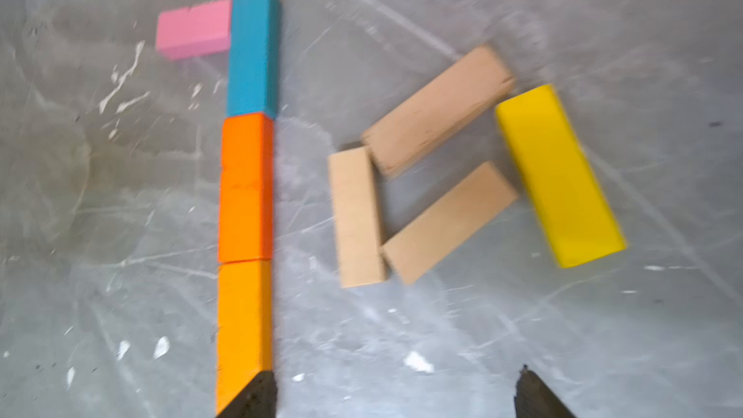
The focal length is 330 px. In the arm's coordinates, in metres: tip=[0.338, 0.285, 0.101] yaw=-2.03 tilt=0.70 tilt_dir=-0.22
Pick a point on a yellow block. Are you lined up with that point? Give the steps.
Yellow block: at (560, 176)
Where the gripper would land if it went straight down: (422, 337)
Gap right in the picture ~ 0.075 m
Gap up in the picture ~ 0.081 m
Picture right, in the arm's axes = (cos(yaw), sin(yaw)) = (cos(-2.03), sin(-2.03)) = (-0.443, -0.896)
Picture up, in the arm's axes = (-sin(yaw), cos(yaw)) = (0.896, -0.443)
Move = gap right * picture right + gap up * picture up = 0.075 * (-0.443, -0.896) + 0.081 * (0.896, -0.443) = (0.039, -0.103) m
New position = tip + move = (0.338, 0.285) + (0.039, -0.103) = (0.377, 0.182) m
Distance to move = sqrt(0.039**2 + (-0.103)**2) = 0.110 m
Lined up (within 0.02 m)? 0.110 >= 0.02, so no
